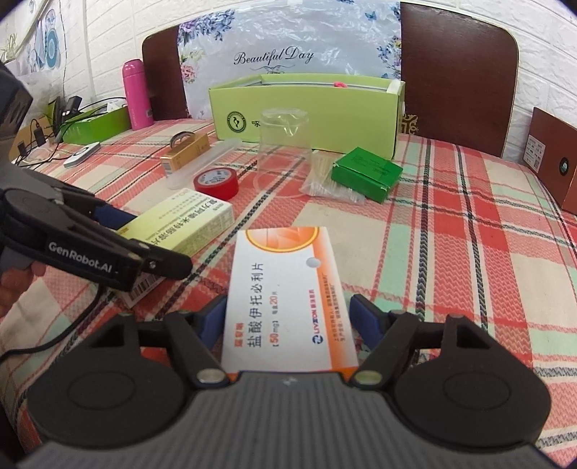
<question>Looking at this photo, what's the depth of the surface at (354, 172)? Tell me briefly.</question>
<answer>Roughly 251 mm.</answer>
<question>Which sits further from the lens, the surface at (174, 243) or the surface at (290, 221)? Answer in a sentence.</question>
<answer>The surface at (290, 221) lies farther out.</answer>
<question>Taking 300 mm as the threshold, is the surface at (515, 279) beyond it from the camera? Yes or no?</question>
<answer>No.</answer>
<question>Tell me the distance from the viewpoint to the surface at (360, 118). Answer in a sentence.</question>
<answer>It's 296 mm away.</answer>
